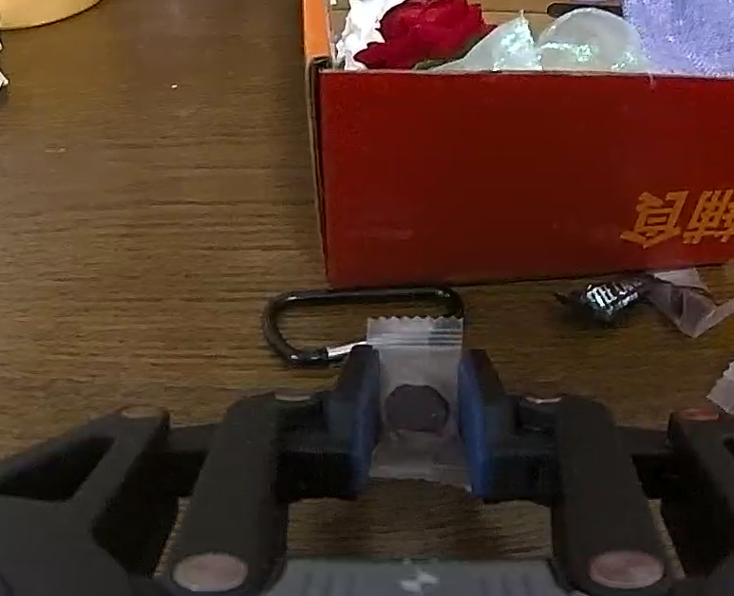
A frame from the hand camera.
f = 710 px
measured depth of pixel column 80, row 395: 17.8 cm
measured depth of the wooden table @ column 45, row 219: 23.2 cm
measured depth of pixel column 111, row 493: 7.7 cm
